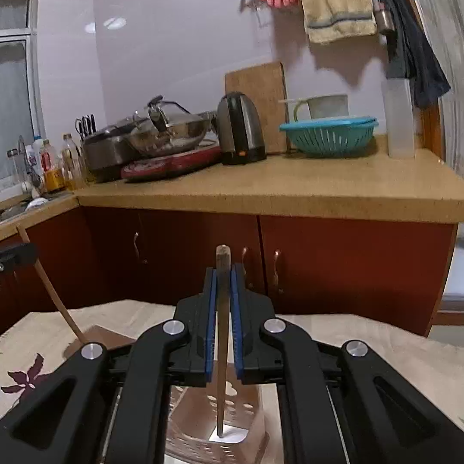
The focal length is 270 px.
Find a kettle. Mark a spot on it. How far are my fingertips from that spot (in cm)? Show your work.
Where the fingertips would meet: at (224, 282), depth ≈ 12.9 cm
Kettle: at (240, 133), depth ≈ 77.6 cm
Ahead = object depth − fingertip depth = 77.6 − 12.9 = 64.7 cm
Right of the fingertips ≈ 5.4 cm
Down from the fingertips ≈ -26.5 cm
Distance = √(ahead² + right² + down²) = √(64.7² + 5.4² + (-26.5)²) = 70.1 cm
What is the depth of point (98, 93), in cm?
148.9
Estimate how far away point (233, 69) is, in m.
0.994
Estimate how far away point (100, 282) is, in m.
0.970
